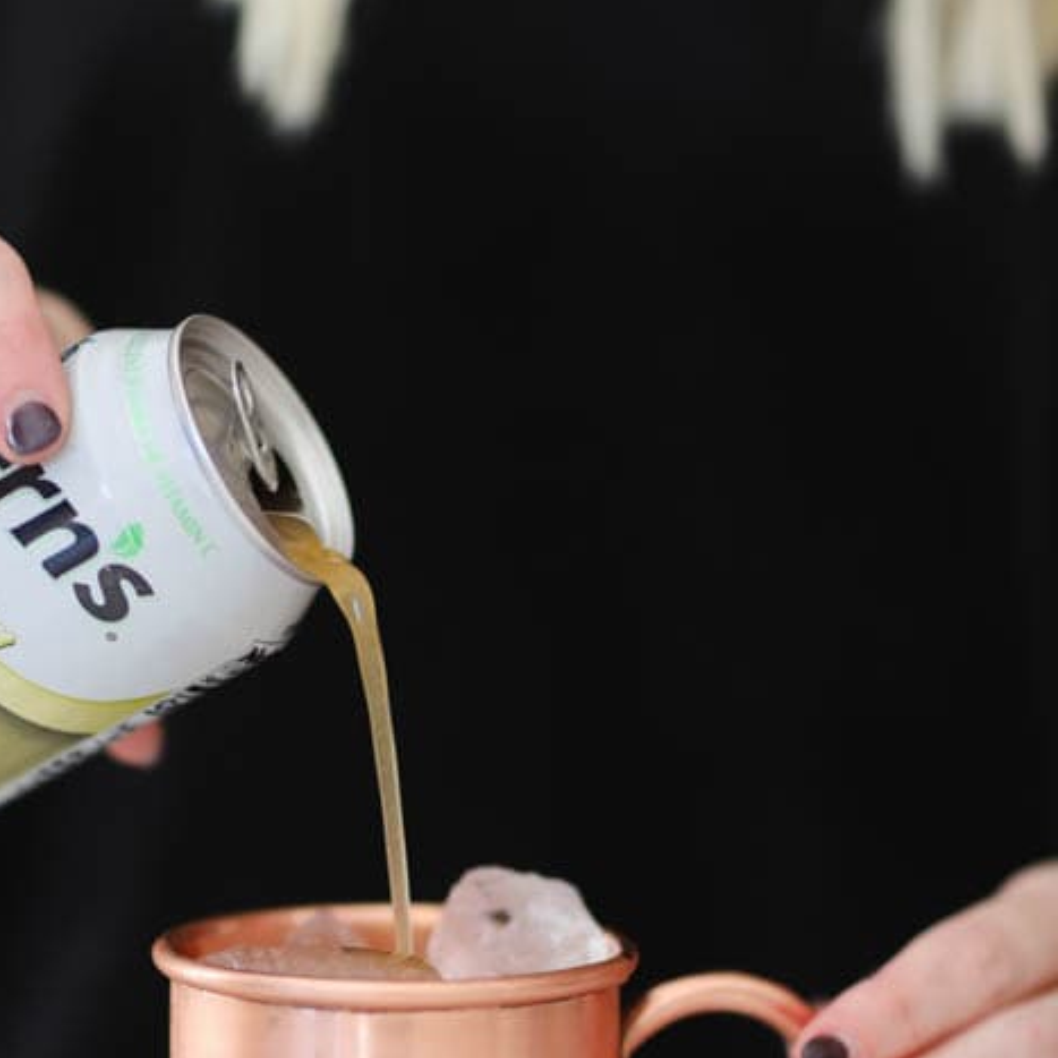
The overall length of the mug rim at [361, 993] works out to 79 millimetres.
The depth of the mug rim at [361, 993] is 582 millimetres.
